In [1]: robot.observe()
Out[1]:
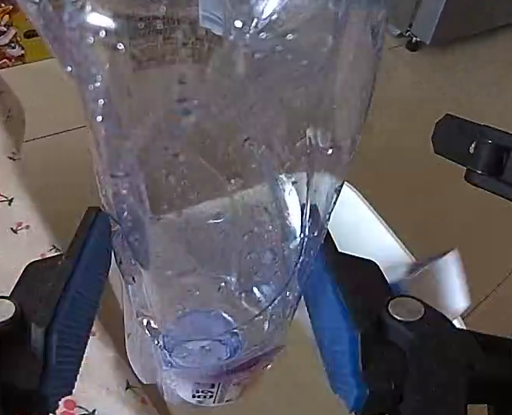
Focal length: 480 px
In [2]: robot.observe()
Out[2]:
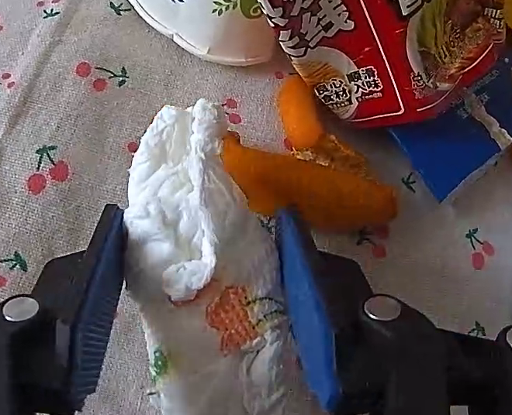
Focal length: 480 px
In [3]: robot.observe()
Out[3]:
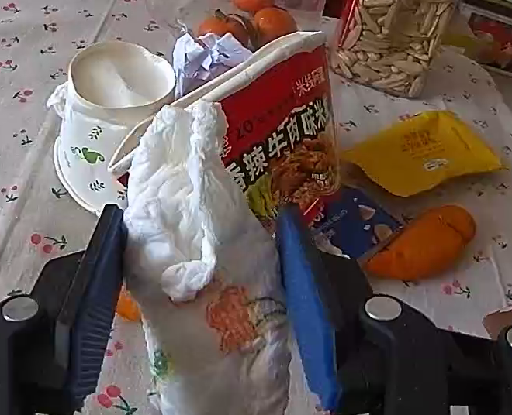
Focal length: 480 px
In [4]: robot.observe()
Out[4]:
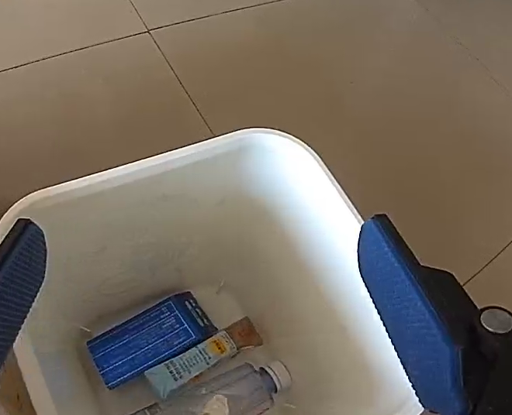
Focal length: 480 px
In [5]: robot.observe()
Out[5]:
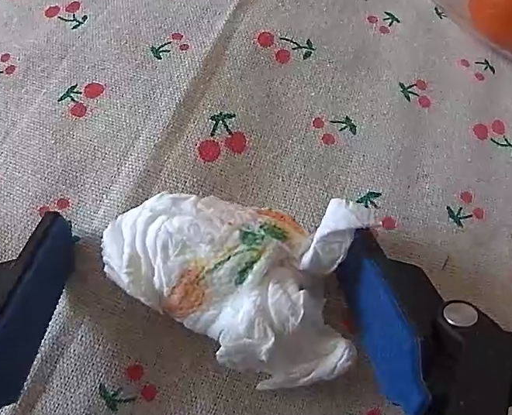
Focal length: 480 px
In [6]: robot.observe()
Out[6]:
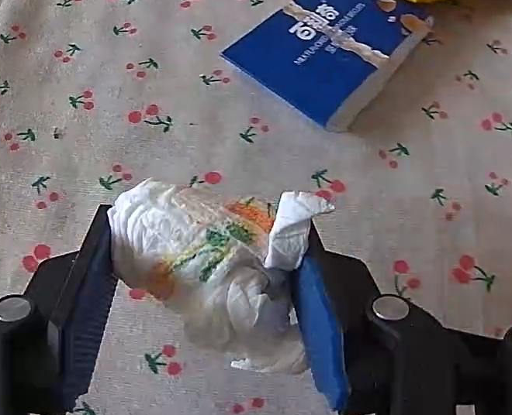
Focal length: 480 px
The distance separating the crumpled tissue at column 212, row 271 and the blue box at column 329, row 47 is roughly 5.1in.
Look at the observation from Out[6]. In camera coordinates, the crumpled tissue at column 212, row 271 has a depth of 4.0in.
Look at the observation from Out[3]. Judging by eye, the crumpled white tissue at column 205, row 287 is 4.2in from the camera.
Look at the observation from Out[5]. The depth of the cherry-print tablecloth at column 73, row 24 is 5.9in.
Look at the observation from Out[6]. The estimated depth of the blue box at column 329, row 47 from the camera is 7.6in.
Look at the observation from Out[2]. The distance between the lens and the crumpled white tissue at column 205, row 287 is 4.2in.
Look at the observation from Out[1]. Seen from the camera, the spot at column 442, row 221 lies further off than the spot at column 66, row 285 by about 27.5in.
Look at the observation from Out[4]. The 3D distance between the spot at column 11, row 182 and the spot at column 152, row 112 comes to 8.7in.
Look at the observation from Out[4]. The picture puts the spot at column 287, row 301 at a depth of 16.8in.
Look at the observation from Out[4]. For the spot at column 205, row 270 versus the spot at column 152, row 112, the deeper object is the spot at column 152, row 112.
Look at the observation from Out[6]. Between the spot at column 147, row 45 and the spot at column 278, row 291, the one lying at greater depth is the spot at column 147, row 45.
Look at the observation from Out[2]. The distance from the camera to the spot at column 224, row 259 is 4.2in.
